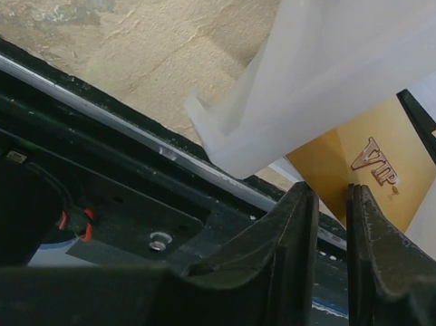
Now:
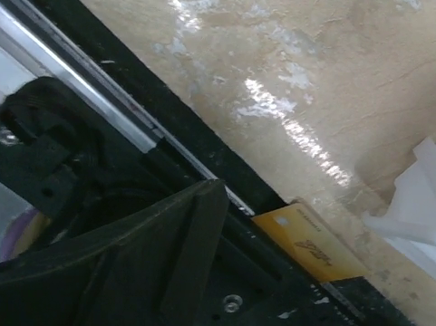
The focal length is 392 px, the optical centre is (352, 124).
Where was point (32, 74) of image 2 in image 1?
out of view
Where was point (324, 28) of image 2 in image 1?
out of view
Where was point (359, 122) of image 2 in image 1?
[220, 18]
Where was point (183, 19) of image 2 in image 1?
out of view
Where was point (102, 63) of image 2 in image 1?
out of view
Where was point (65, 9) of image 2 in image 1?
out of view
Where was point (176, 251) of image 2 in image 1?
on the gripper
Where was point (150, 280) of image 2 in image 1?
on the gripper
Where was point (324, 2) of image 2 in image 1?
out of view
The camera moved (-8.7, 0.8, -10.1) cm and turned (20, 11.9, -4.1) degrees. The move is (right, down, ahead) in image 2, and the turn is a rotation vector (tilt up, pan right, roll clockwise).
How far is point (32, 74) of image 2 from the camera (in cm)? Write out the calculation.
Match in image 1: out of view, so can't triangulate
Depth by eye ≈ 21.1 cm
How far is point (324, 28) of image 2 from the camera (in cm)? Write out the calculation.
Match in image 1: out of view, so can't triangulate
Depth by eye ≈ 22.1 cm
